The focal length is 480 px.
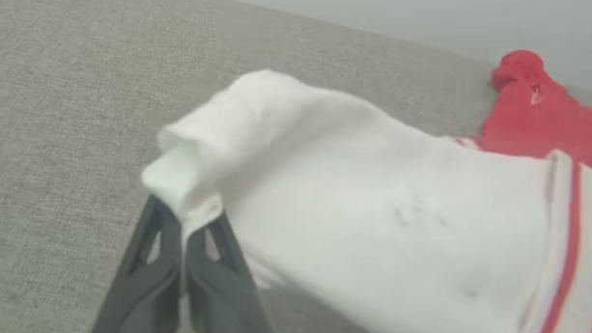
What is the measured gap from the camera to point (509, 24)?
632mm

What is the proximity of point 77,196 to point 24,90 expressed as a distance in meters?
0.08

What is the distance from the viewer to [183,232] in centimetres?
8.3

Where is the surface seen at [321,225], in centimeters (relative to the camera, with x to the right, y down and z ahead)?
(0.5, 1.4, 11.3)

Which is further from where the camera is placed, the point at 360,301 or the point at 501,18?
the point at 501,18

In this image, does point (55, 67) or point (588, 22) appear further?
point (588, 22)

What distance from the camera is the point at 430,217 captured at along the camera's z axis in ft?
0.41

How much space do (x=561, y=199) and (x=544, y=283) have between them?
2.6 cm

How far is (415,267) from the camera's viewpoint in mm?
122

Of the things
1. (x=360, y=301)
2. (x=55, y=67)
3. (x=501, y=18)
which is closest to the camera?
(x=360, y=301)

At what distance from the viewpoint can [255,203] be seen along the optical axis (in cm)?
10.6

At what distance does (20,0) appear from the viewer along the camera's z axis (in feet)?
1.00

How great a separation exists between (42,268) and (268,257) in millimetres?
105

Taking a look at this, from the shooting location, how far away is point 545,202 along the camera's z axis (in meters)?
0.14

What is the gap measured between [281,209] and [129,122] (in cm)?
15.3

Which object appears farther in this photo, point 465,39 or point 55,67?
point 465,39

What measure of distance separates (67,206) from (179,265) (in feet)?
0.43

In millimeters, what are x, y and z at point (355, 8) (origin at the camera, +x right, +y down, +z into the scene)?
(72, -198, 612)

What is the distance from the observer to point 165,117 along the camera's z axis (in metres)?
0.25

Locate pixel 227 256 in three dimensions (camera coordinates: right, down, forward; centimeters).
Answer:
(-1.2, 1.6, 8.4)

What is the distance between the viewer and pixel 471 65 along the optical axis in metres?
0.42

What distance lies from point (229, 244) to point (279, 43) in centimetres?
29.0

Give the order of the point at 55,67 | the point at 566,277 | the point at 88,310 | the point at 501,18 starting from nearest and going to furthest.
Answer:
the point at 566,277, the point at 88,310, the point at 55,67, the point at 501,18
